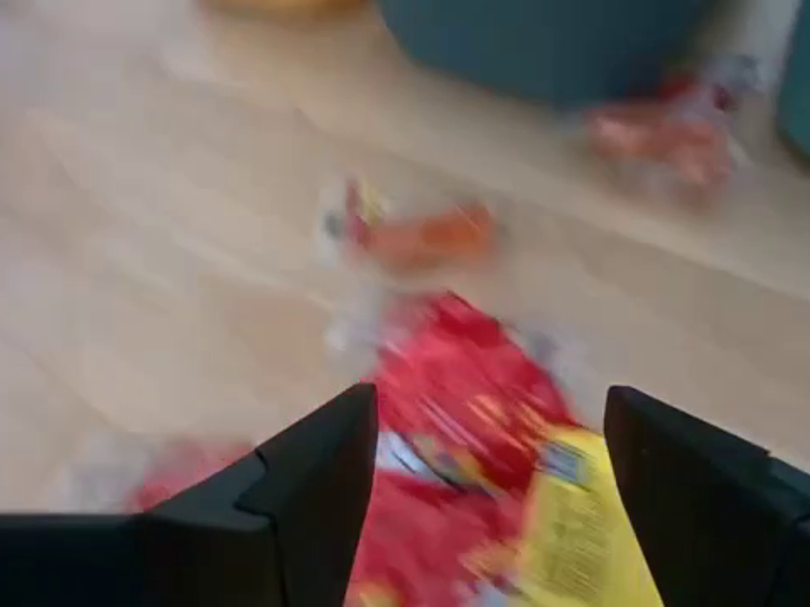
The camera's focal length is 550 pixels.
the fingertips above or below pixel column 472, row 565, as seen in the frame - above
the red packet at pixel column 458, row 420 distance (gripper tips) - 4 cm
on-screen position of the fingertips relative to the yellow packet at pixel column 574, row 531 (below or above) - above
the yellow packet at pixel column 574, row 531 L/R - right
